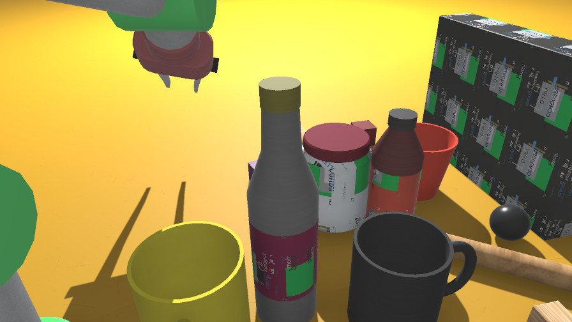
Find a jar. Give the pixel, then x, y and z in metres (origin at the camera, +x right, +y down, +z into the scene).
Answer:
(339, 173), at (0.059, 0.014, 0.445)

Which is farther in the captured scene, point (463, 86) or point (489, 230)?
point (463, 86)

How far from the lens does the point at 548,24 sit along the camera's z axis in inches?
58.33

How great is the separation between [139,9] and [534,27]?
154.2 centimetres

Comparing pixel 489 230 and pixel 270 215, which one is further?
pixel 489 230

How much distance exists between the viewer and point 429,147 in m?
0.575

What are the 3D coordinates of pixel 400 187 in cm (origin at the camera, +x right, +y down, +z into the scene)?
(12.6, 2.9, 44.2)

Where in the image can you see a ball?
[509, 222]

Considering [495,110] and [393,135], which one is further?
[495,110]

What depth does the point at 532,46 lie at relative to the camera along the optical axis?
45.3 cm

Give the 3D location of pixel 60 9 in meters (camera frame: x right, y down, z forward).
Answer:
(-1.117, -0.750, 1.992)

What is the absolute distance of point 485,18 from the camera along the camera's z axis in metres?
0.581

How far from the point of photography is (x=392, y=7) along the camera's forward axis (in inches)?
73.33

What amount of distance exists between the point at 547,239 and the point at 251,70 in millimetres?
794

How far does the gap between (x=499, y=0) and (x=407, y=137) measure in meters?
1.954

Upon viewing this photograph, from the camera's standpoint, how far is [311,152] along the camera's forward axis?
0.453m

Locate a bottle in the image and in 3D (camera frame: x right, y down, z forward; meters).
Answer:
[283, 209], at (-0.002, 0.037, 0.307)

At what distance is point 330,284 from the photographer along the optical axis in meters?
0.424

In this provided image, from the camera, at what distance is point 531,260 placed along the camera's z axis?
0.414 metres

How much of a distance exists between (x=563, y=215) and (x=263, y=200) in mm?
370
